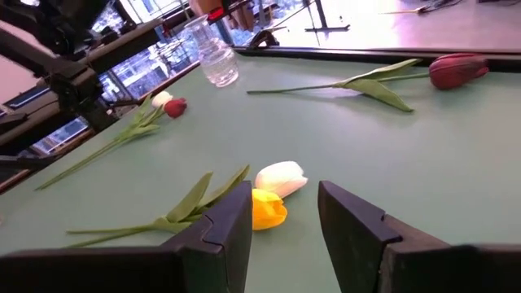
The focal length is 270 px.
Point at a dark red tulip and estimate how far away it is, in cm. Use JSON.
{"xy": [456, 69], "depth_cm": 25.5}
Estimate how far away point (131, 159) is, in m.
0.456
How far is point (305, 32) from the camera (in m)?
3.336
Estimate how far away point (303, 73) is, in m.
0.445
